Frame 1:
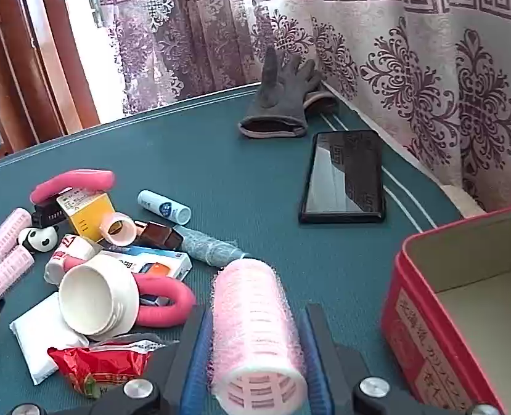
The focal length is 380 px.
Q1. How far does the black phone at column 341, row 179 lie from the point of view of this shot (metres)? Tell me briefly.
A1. 0.363 m or so.

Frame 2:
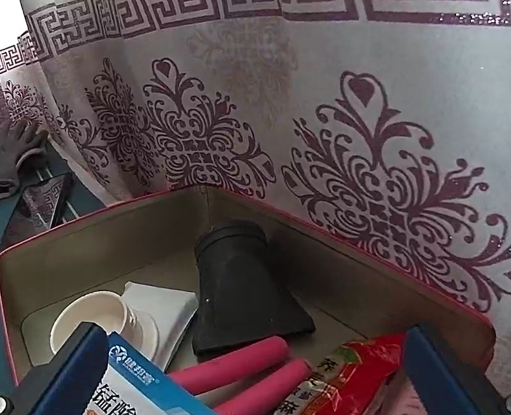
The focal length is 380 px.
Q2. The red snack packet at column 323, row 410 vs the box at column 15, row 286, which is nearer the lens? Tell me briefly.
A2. Closer: the red snack packet

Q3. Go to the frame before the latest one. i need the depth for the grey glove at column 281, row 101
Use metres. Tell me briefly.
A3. Estimated at 0.501 m.

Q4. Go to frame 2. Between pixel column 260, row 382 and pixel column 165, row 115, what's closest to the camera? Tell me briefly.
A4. Pixel column 260, row 382, it seems.

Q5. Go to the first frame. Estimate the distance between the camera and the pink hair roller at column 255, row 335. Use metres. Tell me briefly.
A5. About 0.105 m from the camera.

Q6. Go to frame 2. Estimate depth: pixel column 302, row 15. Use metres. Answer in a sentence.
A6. Pixel column 302, row 15 sits about 0.130 m away.

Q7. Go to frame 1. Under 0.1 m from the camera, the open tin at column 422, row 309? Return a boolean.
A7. False

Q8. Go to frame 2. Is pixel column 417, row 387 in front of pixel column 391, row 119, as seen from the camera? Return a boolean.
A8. True

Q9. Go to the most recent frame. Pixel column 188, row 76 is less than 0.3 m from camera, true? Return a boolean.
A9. True

